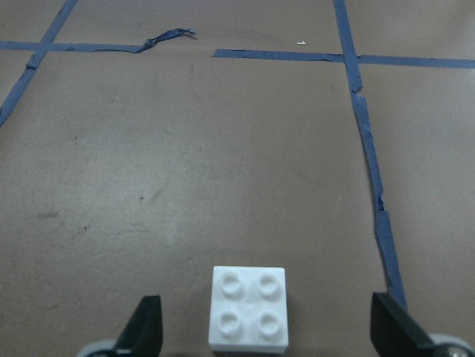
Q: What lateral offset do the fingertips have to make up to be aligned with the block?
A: 0.3 in to the left
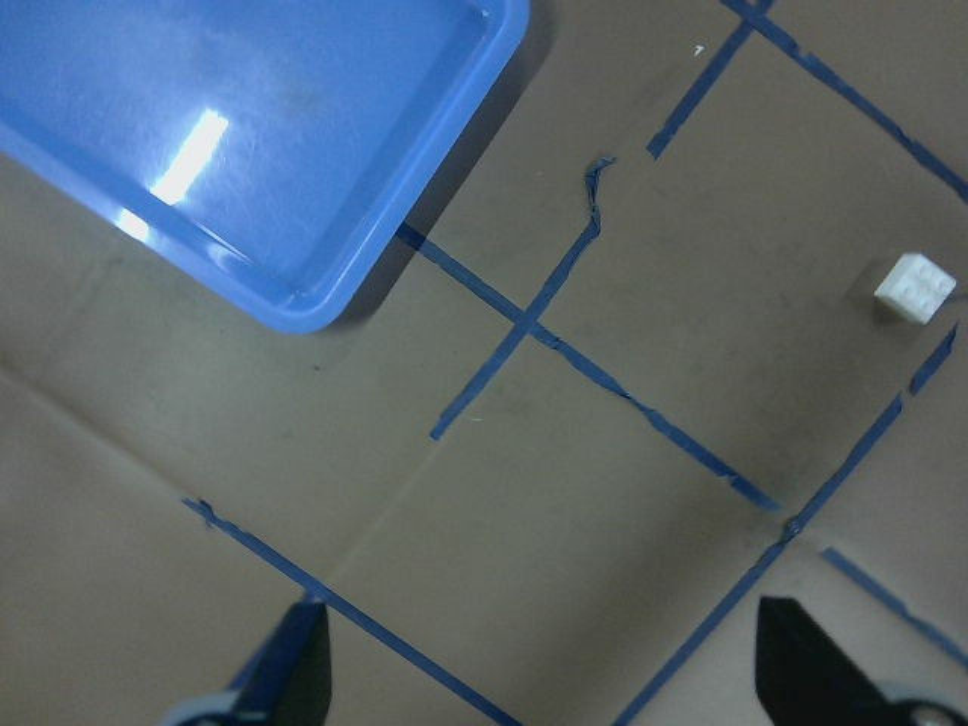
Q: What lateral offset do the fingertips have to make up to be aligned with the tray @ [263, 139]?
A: 6.2 in to the left
